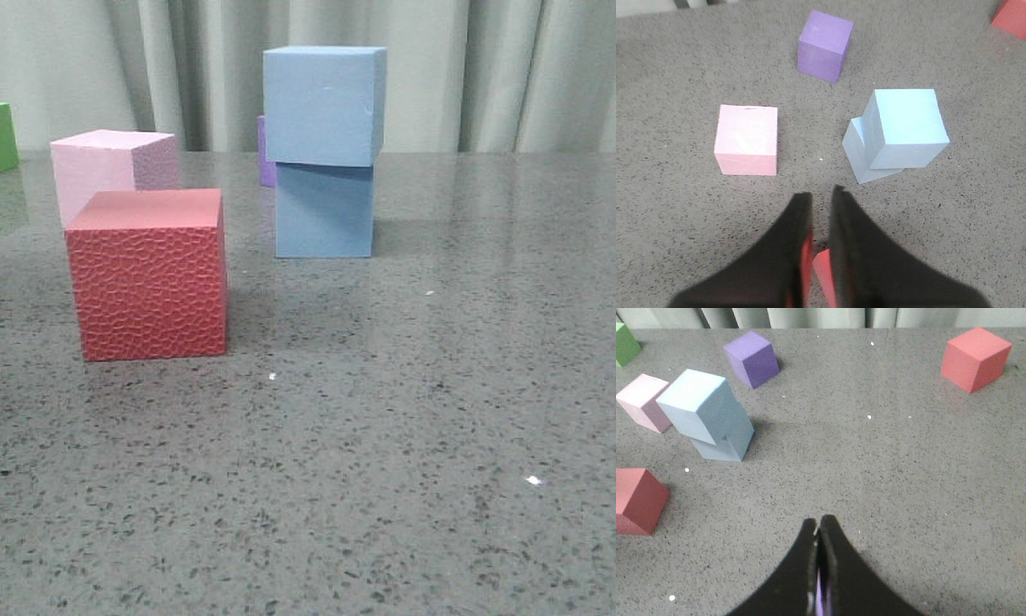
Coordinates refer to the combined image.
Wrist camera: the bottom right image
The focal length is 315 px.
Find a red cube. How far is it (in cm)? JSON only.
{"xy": [974, 358], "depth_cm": 43.3}
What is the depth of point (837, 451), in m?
0.44
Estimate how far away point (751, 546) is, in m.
0.37
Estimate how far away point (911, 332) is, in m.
0.58
